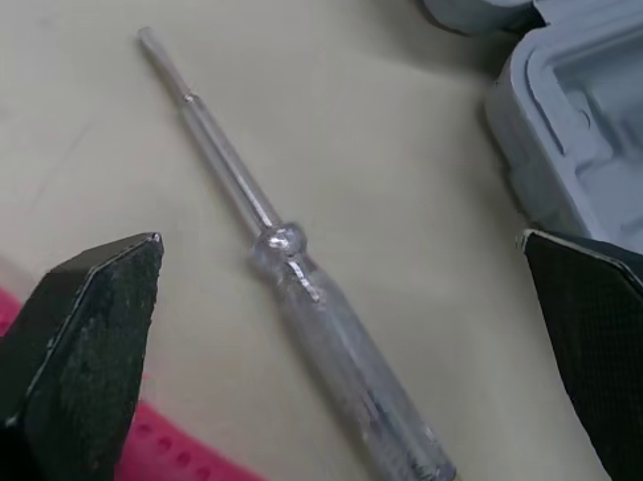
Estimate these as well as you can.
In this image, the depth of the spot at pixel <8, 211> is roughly 12 centimetres.
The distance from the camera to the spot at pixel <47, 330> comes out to 6 centimetres.
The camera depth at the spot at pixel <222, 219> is 12 centimetres.
